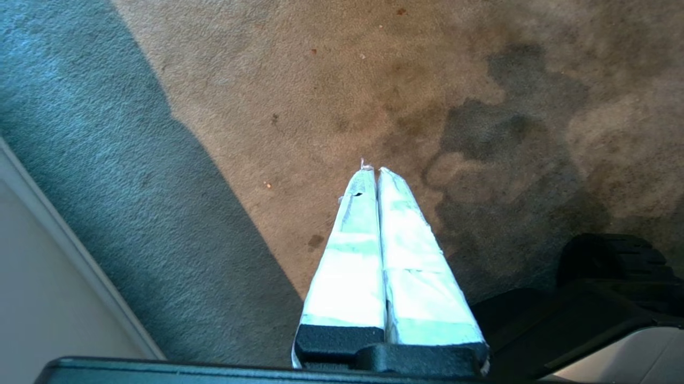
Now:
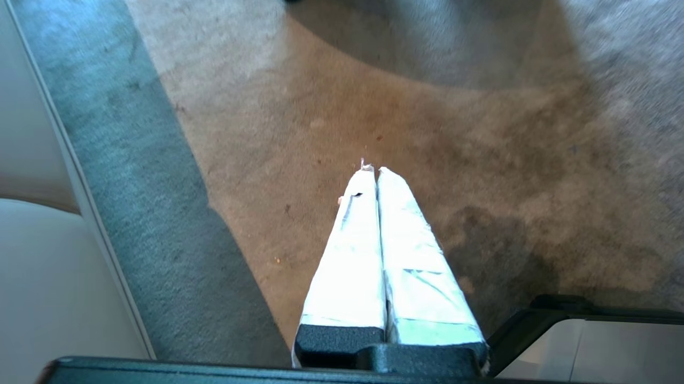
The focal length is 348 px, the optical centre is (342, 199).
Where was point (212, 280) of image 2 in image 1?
[193, 209]
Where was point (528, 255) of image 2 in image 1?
[584, 179]
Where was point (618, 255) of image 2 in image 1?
out of view
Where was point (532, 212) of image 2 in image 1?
[604, 123]
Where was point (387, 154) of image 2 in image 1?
[410, 39]
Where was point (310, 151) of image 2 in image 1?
[300, 34]
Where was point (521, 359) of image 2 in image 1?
[576, 368]
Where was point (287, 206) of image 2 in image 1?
[275, 115]
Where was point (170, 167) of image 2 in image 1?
[110, 62]
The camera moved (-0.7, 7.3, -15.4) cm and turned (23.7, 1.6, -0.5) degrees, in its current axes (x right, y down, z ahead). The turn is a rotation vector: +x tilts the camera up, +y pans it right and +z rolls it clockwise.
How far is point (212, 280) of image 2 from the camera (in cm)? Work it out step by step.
In image 1: (193, 209)
Lens distortion: small
Without the rotation = (193, 209) rotated by (-23.7, -1.6, 0.5) degrees = (164, 363)
Parallax in y = 363 - 280 = 83 px
Pixels from centre = 363 - 199 = 164 px
Depth = (focal length * move down - pixels from centre * move ahead) / parallax = (348 * 7.3 - 164 * (-15.4)) / 83 = (2540.4 - (-2525.6)) / 83 = 5066 / 83 = 61.0 cm
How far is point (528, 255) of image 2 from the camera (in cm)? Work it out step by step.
In image 1: (584, 179)
Lens distortion: small
Without the rotation = (584, 179) rotated by (-23.7, -1.6, 0.5) degrees = (585, 330)
Parallax in y = 330 - 255 = 75 px
Pixels from centre = 330 - 199 = 131 px
Depth = (focal length * move down - pixels from centre * move ahead) / parallax = (348 * 7.3 - 131 * (-15.4)) / 75 = (2540.4 - (-2017.4)) / 75 = 4557.8 / 75 = 60.8 cm
